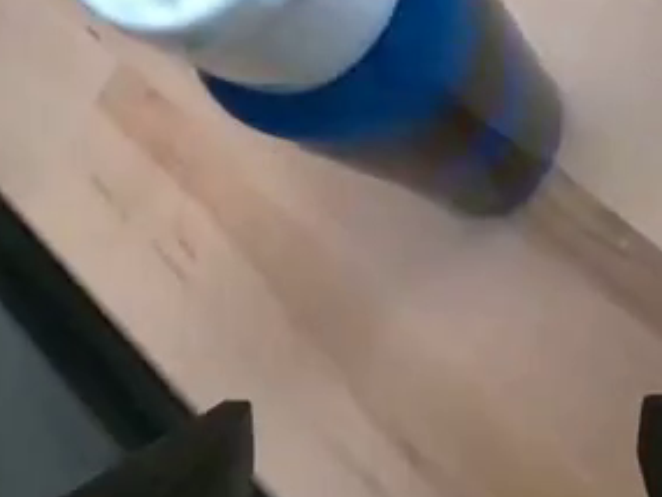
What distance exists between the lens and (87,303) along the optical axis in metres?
0.201

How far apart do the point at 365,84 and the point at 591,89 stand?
81mm

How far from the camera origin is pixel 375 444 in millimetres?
161

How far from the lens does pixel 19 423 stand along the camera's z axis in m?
0.209

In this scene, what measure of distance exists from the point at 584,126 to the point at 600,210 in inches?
0.67

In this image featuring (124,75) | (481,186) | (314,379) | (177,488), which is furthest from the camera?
(124,75)

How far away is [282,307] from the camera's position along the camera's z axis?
17.4 cm

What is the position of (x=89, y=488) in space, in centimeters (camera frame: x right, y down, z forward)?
(-2.4, 2.4, 7.6)

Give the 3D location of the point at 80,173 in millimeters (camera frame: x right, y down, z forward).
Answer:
(-66, -20, 205)

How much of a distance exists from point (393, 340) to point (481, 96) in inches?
2.82

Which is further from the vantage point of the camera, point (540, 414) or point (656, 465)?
point (540, 414)

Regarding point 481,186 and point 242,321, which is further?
point 242,321

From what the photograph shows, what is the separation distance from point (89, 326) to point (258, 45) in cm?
14.6

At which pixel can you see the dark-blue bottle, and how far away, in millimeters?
(328,24), 72 millimeters

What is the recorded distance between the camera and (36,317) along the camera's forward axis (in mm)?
208

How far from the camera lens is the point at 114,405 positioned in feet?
0.636

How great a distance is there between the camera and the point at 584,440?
141 mm

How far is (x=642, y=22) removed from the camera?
5.63 inches
